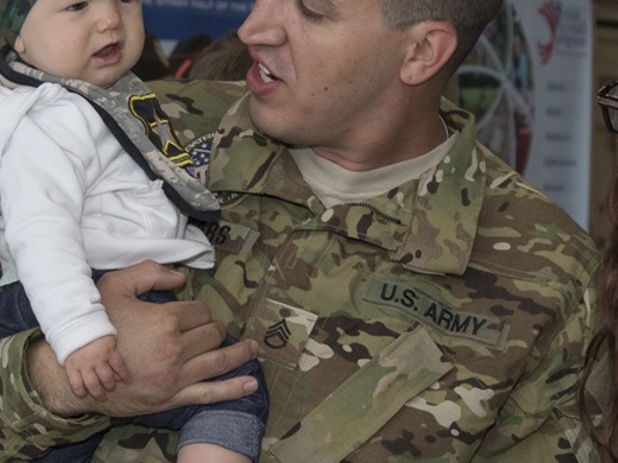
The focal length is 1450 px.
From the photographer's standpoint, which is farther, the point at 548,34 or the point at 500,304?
the point at 548,34

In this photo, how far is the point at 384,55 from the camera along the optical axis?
1.97 meters

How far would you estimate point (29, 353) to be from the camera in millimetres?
1845

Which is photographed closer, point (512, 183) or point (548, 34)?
point (512, 183)

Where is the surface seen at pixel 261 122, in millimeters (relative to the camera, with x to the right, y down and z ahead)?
(-62, -145, 1949)

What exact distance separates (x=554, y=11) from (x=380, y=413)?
3966 mm

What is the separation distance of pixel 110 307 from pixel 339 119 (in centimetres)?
39

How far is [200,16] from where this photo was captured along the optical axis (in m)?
5.01

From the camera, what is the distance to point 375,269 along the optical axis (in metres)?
1.95

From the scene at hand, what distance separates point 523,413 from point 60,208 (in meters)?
0.65

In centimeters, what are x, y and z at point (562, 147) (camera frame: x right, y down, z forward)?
(100, -33, 567)

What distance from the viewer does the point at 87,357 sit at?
1751mm

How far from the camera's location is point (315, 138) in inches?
77.7

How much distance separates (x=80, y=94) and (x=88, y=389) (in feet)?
1.51

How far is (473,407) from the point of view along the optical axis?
6.07 ft

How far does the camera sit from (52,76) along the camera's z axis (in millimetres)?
2044

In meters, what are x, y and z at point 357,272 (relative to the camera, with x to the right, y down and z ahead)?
(0.07, 0.06, 1.95)

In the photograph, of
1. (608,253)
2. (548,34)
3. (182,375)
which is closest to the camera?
(608,253)

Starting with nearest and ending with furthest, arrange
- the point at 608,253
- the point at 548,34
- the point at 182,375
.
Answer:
1. the point at 608,253
2. the point at 182,375
3. the point at 548,34

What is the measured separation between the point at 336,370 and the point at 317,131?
0.32 m

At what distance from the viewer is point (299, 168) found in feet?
6.75

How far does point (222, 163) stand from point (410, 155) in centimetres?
26

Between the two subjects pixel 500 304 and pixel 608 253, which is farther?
pixel 500 304
